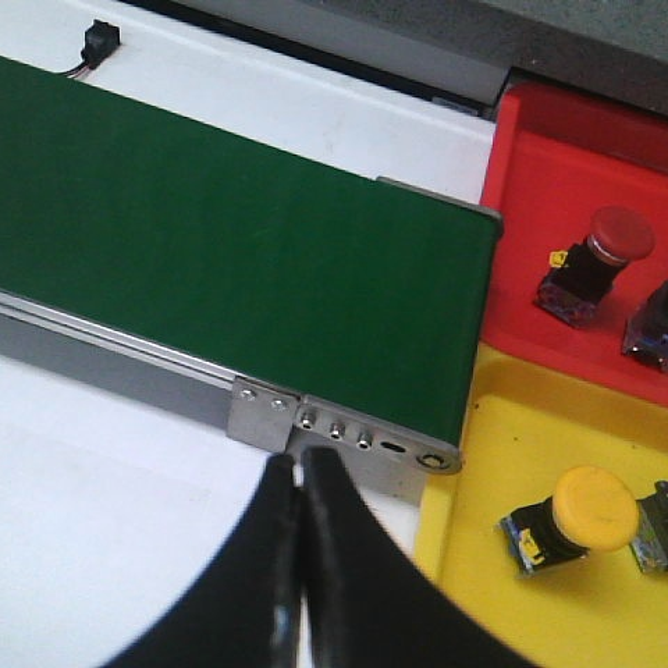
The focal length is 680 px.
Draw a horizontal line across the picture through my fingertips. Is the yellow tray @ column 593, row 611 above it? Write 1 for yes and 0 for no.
0
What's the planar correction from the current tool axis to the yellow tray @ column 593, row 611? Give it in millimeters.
right: 145, down: 190
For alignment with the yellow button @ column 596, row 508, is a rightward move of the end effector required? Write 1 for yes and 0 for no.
1
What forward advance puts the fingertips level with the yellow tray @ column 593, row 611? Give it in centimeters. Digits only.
17.7
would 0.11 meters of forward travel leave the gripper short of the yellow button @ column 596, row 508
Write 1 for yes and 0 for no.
1
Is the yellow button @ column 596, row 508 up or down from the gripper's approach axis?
down
